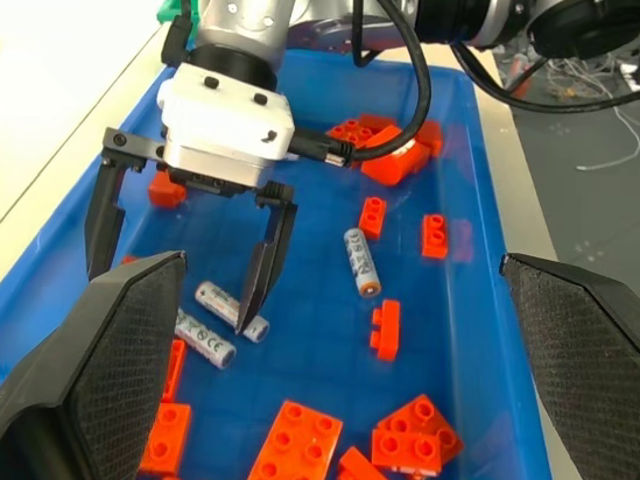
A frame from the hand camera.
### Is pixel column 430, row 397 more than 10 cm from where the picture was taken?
Yes.

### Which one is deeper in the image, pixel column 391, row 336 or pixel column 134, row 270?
Pixel column 391, row 336.

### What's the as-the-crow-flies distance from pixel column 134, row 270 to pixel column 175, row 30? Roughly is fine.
18 cm.

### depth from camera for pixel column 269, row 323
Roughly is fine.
26 cm.

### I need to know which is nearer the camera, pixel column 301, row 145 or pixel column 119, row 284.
Pixel column 119, row 284.

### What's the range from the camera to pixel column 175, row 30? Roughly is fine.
22 cm.

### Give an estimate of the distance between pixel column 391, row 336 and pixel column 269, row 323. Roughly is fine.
7 cm.

